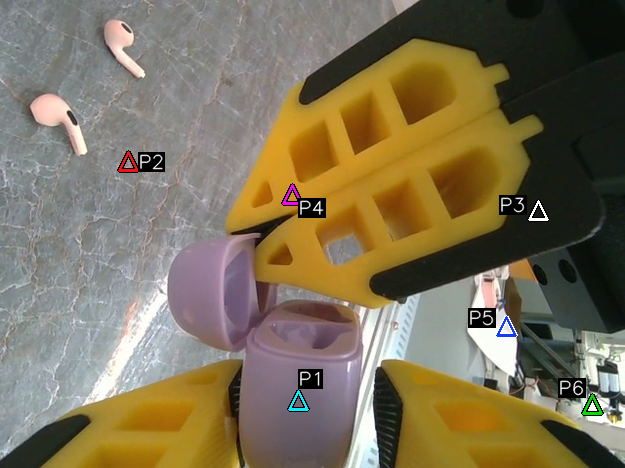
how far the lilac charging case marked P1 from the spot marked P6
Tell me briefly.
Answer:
Approximately 395.5 cm.
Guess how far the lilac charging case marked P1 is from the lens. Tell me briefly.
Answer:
Depth: 6.3 cm.
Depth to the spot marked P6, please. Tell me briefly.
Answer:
Estimated at 302.5 cm.
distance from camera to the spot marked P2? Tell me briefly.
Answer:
It's about 23.1 cm away.
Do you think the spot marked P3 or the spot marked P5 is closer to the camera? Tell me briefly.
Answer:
It's the spot marked P3.
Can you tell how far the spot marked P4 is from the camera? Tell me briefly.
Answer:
It's about 8.1 cm away.
